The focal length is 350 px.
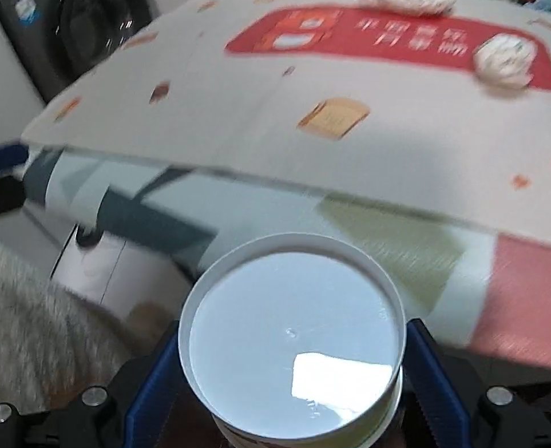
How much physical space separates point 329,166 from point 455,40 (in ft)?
0.810

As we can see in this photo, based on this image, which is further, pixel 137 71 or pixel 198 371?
pixel 137 71

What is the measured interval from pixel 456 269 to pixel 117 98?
0.391 meters

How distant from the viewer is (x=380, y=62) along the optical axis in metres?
0.296

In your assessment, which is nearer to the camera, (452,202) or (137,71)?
(452,202)

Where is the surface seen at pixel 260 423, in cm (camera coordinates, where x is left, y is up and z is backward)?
(0.5, -5.3, -8.3)

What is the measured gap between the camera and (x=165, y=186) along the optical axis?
0.247m

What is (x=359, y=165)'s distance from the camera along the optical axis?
21.5cm

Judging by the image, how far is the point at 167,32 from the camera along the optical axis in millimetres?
491

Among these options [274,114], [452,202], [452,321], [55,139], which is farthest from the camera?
[55,139]

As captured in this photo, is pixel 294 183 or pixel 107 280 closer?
pixel 294 183

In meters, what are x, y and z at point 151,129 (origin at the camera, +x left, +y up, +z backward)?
(0.113, 0.087, -0.300)

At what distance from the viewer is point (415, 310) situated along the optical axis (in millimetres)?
158

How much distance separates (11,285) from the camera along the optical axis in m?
0.279

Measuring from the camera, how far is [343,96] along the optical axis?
10.50 inches

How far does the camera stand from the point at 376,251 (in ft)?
0.582

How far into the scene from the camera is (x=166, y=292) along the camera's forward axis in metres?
0.793

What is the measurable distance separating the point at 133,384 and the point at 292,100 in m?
0.248

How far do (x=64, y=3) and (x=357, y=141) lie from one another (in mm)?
1055

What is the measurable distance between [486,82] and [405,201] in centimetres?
16.9

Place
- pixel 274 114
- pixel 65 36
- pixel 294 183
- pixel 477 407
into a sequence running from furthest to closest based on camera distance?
pixel 65 36 > pixel 274 114 > pixel 294 183 > pixel 477 407

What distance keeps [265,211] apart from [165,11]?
1.386 meters

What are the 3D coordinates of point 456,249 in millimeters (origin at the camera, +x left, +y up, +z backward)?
(-94, -13, -166)
